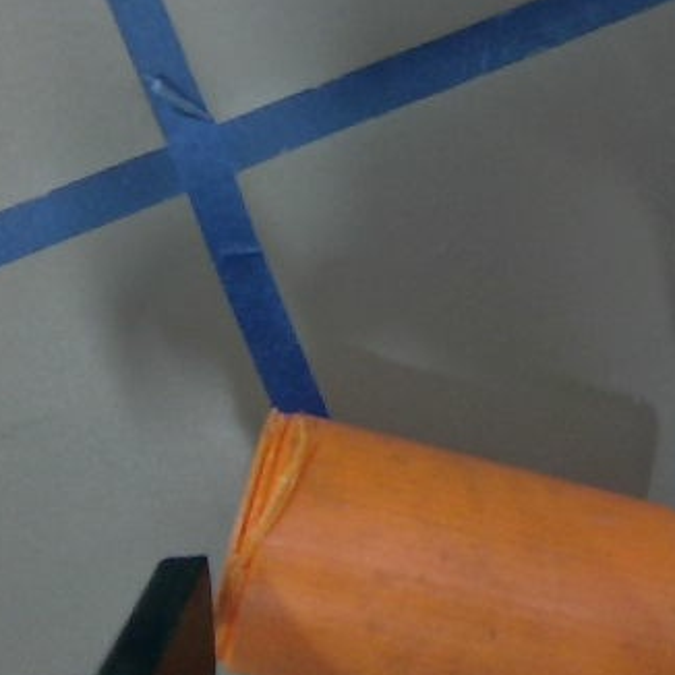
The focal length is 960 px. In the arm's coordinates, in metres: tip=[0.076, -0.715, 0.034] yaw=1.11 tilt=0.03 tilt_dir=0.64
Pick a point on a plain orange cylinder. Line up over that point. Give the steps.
Plain orange cylinder: pixel (468, 587)
Going straight down, the gripper lands at: (495, 570)
Offset right in the image ≈ -0.004 m
Offset up in the image ≈ -0.002 m
Image right, in the arm's axes = (cos(yaw), sin(yaw)) = (cos(1.11), sin(1.11)) = (0.445, 0.896)
Image up, in the arm's axes = (-sin(yaw), cos(yaw)) = (-0.896, 0.445)
Move = offset right × image right + offset up × image up = -0.004 × (0.445, 0.896) + (-0.002) × (-0.896, 0.445) = (0.000, -0.004) m
Target = tip + move = (0.076, -0.715) + (0.000, -0.004) = (0.076, -0.719) m
Length of the move = √(0.000² + (-0.004)²) = 0.004 m
Lined up already (within 0.02 m)? 0.004 < 0.02, so yes
